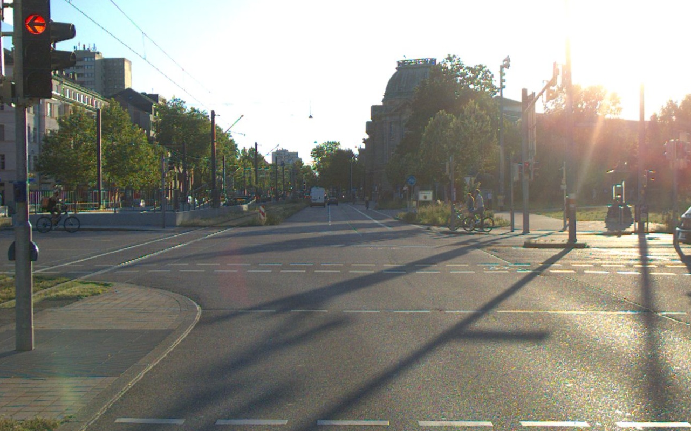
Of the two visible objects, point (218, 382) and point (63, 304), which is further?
point (63, 304)

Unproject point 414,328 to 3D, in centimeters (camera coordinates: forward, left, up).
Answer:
(1019, -81, -127)

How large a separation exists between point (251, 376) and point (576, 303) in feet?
22.1

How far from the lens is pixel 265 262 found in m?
20.4

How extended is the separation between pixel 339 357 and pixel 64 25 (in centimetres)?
415

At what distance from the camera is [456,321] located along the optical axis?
1093 cm

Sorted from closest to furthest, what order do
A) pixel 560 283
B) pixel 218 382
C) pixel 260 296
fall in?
1. pixel 218 382
2. pixel 260 296
3. pixel 560 283

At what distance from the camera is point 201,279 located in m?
16.1

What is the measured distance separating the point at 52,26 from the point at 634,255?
58.3 feet

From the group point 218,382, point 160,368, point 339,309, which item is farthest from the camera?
point 339,309

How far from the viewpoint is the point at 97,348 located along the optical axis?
8807 mm

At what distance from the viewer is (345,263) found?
20.1 meters

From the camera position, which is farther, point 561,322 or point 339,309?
point 339,309

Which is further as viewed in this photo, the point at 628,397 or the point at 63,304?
the point at 63,304

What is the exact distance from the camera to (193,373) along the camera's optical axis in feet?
25.1

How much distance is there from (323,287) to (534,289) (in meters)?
3.55

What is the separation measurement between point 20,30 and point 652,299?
9.60 metres

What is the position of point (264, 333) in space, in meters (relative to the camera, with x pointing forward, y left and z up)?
(9.73, 0.90, -1.25)

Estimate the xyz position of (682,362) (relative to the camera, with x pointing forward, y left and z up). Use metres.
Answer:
(8.24, -3.20, -1.34)

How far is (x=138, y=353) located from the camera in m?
8.58

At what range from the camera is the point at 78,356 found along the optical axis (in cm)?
839

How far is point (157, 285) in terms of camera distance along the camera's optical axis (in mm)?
15440

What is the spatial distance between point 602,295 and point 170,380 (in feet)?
27.6
